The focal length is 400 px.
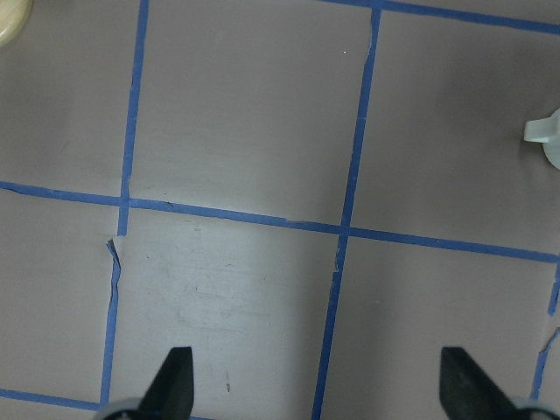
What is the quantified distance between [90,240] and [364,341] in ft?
1.069

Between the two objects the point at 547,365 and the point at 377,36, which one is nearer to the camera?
the point at 377,36

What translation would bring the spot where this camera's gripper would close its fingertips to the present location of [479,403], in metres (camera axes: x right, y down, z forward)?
(0.044, -0.002, -0.044)

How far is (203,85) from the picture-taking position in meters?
0.431

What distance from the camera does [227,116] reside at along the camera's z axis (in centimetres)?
43.4

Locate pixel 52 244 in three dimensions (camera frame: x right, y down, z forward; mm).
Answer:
(-257, 39, 449)

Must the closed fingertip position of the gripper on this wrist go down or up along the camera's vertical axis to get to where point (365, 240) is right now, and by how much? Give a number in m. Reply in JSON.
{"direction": "up", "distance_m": 0.025}

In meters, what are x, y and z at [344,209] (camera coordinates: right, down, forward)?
(0.066, 0.000, 0.442)

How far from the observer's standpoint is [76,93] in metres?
0.434

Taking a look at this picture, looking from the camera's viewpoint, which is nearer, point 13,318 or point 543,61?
point 543,61

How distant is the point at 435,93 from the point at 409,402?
346 mm

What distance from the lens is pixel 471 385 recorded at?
0.398ft

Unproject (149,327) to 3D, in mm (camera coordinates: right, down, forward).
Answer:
(-152, 134, 457)

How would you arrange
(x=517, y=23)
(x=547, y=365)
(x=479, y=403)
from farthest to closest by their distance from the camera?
(x=547, y=365) > (x=517, y=23) > (x=479, y=403)

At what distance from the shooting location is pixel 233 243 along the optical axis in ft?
1.466

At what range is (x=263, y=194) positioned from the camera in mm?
441

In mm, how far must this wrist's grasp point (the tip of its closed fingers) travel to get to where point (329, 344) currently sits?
313

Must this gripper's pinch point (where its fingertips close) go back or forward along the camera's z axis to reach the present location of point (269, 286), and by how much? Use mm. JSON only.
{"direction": "forward", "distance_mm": 290}

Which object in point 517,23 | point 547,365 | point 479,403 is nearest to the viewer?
point 479,403

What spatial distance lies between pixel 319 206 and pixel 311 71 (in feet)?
0.474

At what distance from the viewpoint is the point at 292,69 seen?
42.9 cm

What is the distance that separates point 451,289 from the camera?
17.66 inches

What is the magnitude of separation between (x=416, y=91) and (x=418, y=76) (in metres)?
0.015

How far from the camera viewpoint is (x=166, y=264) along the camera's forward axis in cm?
45.0

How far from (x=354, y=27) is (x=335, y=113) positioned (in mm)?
90

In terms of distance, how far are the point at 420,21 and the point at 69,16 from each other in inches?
14.55

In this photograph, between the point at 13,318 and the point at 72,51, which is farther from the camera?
the point at 13,318
